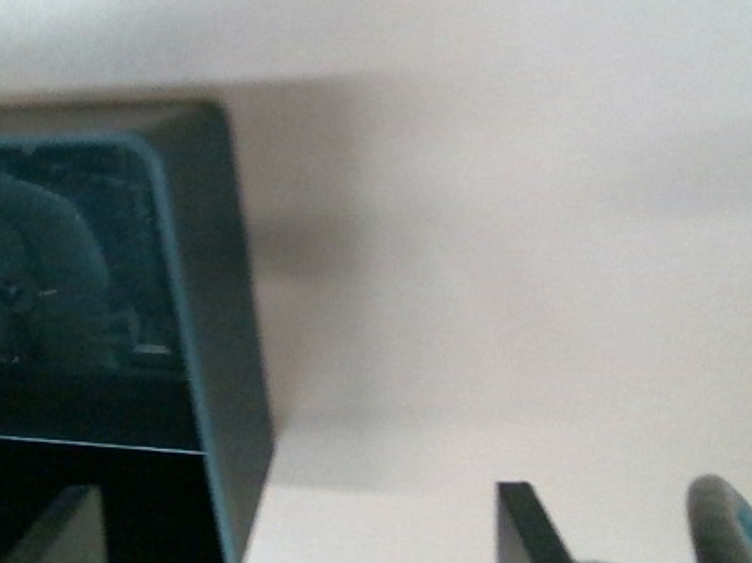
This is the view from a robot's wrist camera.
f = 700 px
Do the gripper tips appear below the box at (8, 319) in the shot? Yes.
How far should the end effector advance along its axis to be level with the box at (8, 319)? Looking down the gripper's axis, the fingertips are behind the box by 24.2 cm.
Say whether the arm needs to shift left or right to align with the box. Relative to my fingers, the box is on my left.
